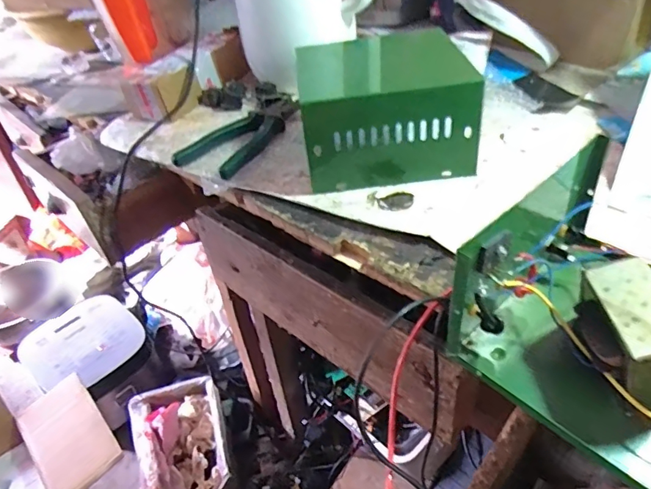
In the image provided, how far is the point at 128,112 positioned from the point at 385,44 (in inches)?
15.26

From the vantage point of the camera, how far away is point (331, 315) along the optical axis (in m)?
0.50

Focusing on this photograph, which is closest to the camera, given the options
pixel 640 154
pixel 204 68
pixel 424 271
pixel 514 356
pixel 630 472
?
pixel 630 472

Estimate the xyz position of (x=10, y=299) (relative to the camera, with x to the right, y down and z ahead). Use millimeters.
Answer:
(-928, 161, 1410)

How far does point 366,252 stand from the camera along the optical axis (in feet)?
1.40

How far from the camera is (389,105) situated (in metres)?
0.44

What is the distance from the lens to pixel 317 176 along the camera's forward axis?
48.4 centimetres

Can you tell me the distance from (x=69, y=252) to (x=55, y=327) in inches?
17.01

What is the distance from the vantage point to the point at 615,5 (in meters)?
0.58

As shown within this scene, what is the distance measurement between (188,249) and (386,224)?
0.97 m

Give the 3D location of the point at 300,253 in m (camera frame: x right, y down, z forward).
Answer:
(-0.031, 0.012, 0.605)

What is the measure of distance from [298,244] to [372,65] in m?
0.29

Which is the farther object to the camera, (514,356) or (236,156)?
(236,156)

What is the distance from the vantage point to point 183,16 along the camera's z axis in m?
0.86

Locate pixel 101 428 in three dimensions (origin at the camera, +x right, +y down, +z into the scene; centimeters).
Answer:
(-36.1, 29.6, 77.0)

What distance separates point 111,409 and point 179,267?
0.38 meters

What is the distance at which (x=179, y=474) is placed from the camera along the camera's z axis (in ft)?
3.21

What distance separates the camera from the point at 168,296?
1.23 meters

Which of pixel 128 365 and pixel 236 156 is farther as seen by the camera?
pixel 128 365

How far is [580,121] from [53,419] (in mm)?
893

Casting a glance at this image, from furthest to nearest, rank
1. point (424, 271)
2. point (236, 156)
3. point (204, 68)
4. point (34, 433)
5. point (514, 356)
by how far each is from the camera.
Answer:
point (34, 433) → point (204, 68) → point (236, 156) → point (424, 271) → point (514, 356)

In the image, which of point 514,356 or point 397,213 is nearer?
point 514,356

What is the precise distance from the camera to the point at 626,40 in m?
0.60
